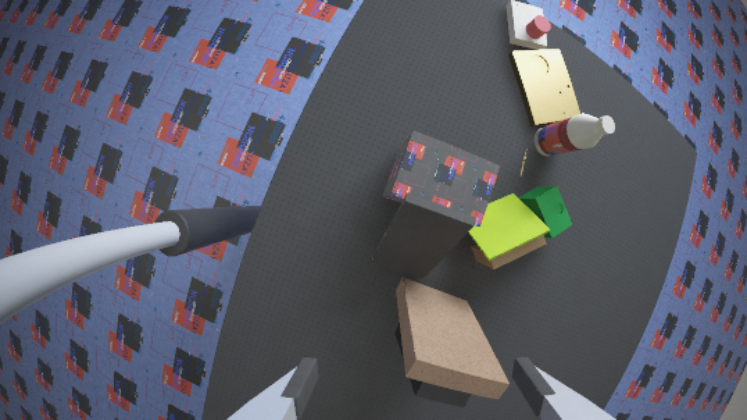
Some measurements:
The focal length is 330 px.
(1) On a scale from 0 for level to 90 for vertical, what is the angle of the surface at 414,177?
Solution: 0°
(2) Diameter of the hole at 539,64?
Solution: 0.048 m
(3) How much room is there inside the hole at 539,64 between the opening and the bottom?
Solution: 0.006 m
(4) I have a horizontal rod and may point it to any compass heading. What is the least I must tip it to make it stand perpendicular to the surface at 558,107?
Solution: 90°
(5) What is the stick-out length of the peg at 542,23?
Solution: 0.041 m
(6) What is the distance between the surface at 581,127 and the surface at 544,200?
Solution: 0.150 m
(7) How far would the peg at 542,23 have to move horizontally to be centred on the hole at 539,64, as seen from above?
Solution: 0.078 m
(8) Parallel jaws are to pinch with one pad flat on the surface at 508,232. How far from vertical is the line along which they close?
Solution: 55°
